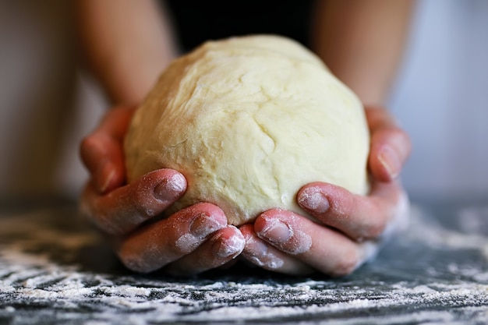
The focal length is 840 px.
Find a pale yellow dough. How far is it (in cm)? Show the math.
Location: (251, 126)
Edges: (132, 124), (368, 131)
Size in the image = √((368 − 132)² + (131 − 124)²) = 236 px
Physical size ≈ 14.5 cm
Depth = focal length × physical size / size in the image = 840 × 14.5 / 236 = 51.6 cm
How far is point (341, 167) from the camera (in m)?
0.52
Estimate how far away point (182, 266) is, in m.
0.52
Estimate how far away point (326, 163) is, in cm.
51.1
